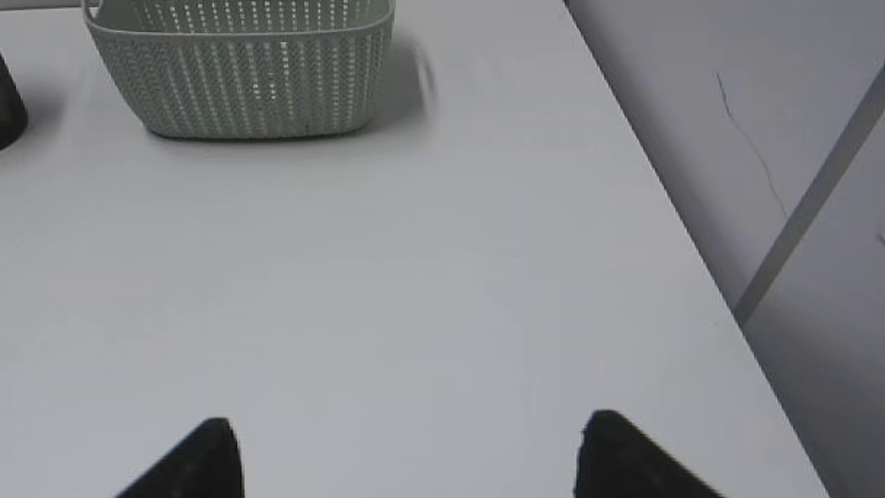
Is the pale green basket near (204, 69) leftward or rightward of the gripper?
left
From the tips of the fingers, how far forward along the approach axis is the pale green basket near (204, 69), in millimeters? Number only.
382
